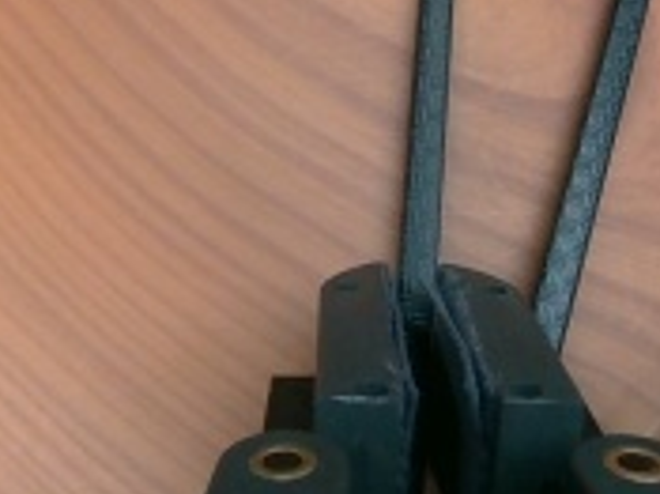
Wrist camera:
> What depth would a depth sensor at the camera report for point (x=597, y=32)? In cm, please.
Approx. 13 centimeters
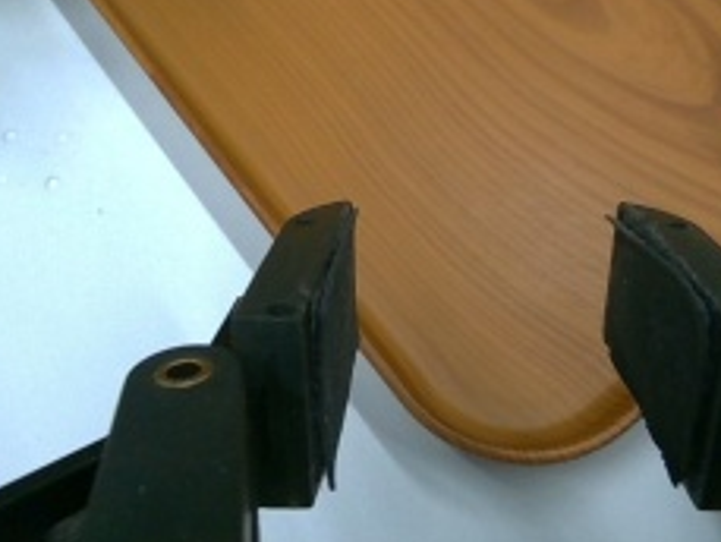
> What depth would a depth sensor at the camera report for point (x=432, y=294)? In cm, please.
Approx. 17 centimeters
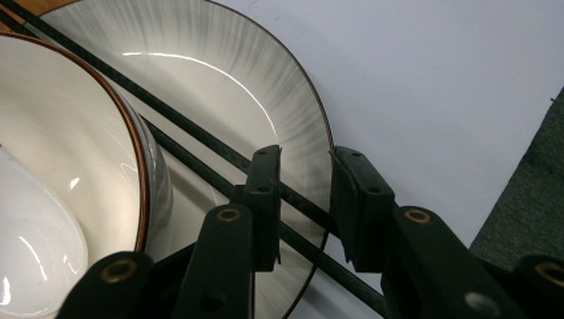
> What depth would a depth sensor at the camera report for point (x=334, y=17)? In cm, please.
Approx. 17 centimeters
